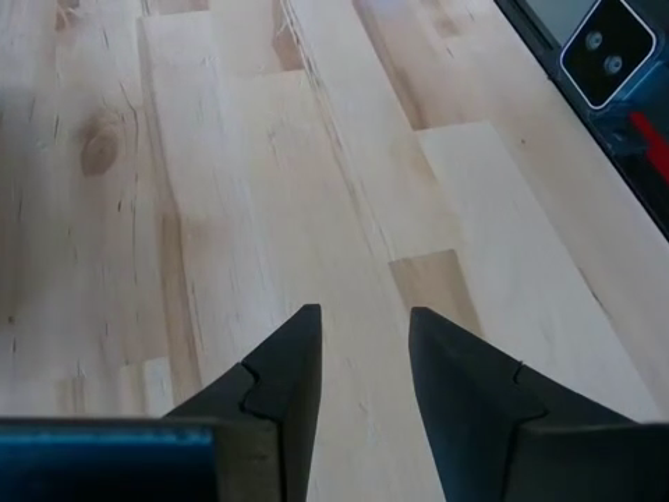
Query: Tell me how far it is between the spot at <358, 165> and the spot at <75, 74>.
1: 8 centimeters
2: 16 centimeters
Result: 2
Query: Tell me how far it is between the spot at <135, 393> and the spot at <428, 335>.
1: 7 centimeters
2: 12 centimeters
3: 21 centimeters
4: 4 centimeters
Result: 2
Query: Tell me how far it is between the spot at <141, 239> and the spot at <509, 176>.
1: 8 centimeters
2: 18 centimeters
3: 4 centimeters
4: 37 centimeters
Result: 2
Query: Okay, the spot at <428, 335> versus the spot at <509, 176>: which one's closer to the camera?
1: the spot at <509, 176>
2: the spot at <428, 335>
Result: 2
